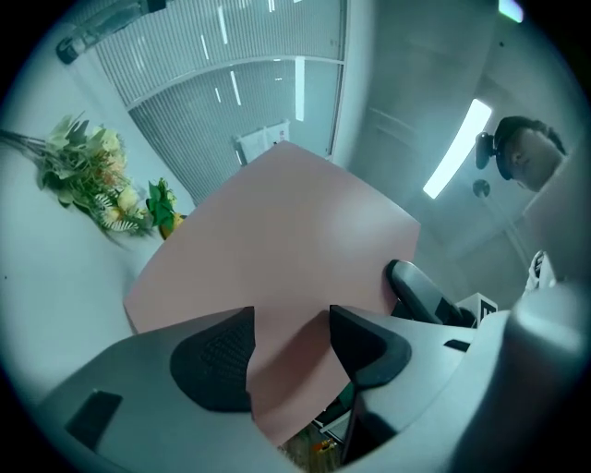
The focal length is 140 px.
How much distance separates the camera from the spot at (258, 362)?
roughly 74 mm
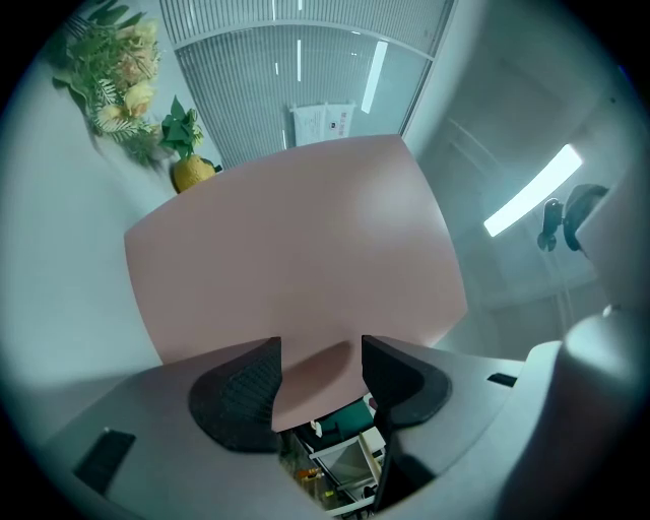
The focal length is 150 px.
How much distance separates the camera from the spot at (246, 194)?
roughly 102 mm
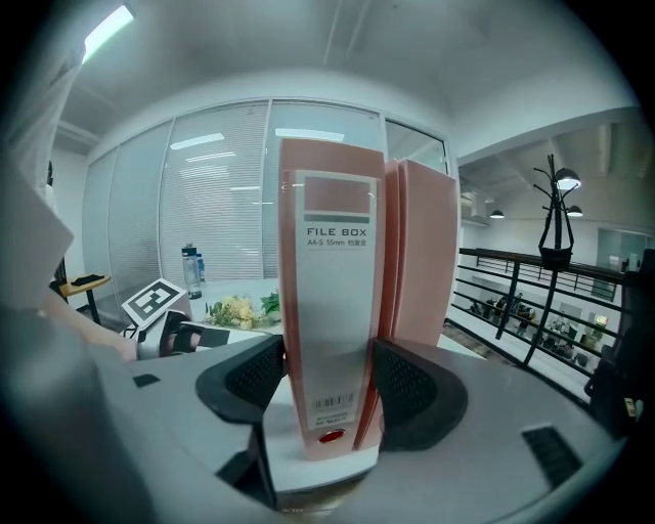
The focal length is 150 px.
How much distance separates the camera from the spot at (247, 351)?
roughly 62 mm
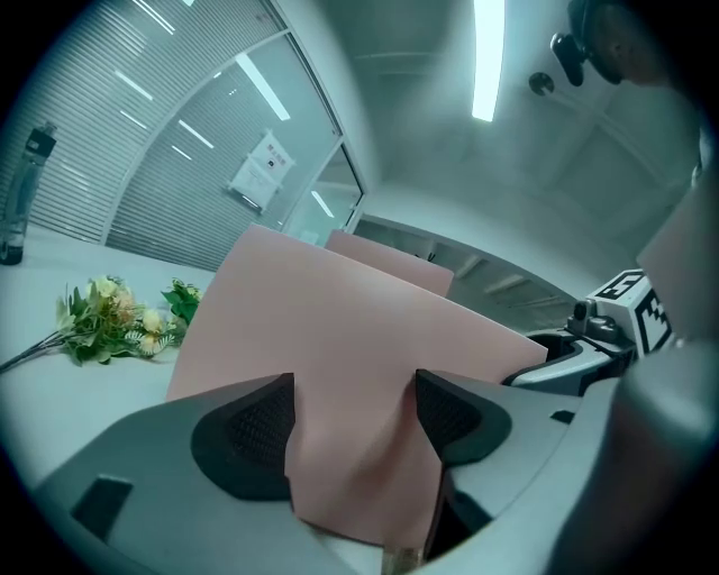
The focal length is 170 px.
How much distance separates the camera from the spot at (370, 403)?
roughly 94 mm
